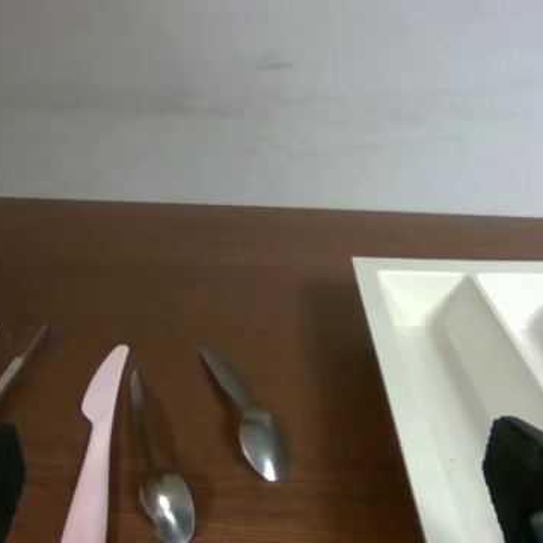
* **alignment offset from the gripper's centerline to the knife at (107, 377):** left 10.8 centimetres; down 15.1 centimetres
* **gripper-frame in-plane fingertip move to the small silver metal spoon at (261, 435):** right 0.2 centimetres; down 14.0 centimetres
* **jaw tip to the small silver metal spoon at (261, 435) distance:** 20.1 centimetres
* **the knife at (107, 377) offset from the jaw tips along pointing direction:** 21.2 centimetres
